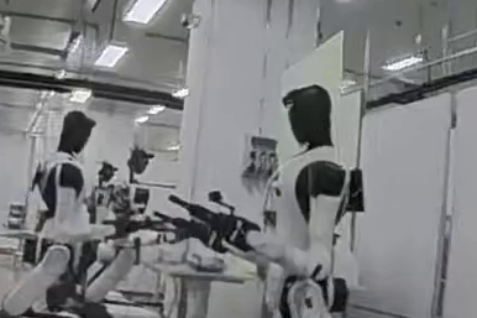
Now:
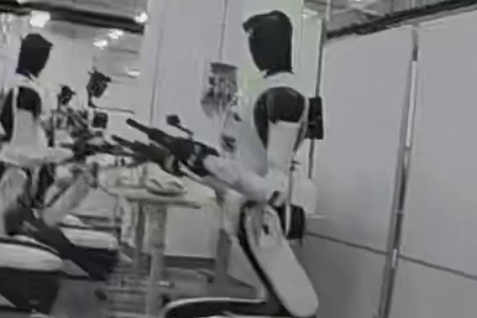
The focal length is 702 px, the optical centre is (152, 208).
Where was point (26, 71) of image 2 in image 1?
[68, 147]
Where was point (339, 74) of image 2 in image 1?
[378, 145]
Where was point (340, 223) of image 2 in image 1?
[383, 294]
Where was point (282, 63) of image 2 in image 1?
[322, 136]
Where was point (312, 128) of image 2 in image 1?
[352, 200]
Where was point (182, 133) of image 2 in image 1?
[223, 208]
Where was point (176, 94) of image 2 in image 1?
[216, 169]
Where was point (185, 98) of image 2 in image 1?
[226, 173]
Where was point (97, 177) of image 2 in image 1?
[139, 253]
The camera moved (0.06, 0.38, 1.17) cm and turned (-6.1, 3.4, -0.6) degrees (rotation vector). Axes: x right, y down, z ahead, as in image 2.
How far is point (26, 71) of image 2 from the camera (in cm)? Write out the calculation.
In image 1: (68, 147)
Lens distortion: small
With the camera's turn undone = (68, 147) rotated by (6.1, -3.4, 0.6) degrees = (25, 69)
Disparity in y = 69 − 71 = -2 px, too small to triangulate
Depth ≈ 382.4 cm
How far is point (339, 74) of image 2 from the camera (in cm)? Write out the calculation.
In image 1: (378, 145)
Lens distortion: too large to triangulate
Depth ≈ 416.2 cm
